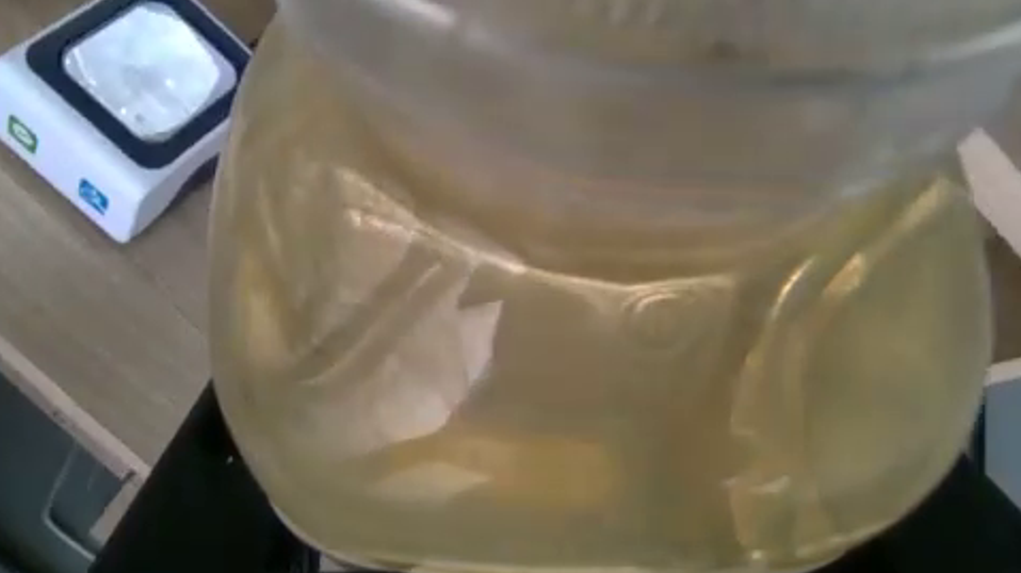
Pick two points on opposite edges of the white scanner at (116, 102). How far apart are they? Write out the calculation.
Physical size: about 12.1 cm
Opposite edges: (47, 178), (203, 9)
Size in pixels = sqrt((203 - 47)^2 + (178 - 9)^2) = 230 px
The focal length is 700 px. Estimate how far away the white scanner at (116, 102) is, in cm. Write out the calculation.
Distance = focal length * physical size / size in pixels = 700 * 12.1 / 230 = 36.8 cm
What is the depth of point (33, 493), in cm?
88.5
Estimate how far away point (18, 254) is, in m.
0.35
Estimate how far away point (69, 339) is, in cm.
34.6
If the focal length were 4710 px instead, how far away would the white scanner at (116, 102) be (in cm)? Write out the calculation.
Distance = focal length * physical size / size in pixels = 4710 * 12.1 / 230 = 247.8 cm
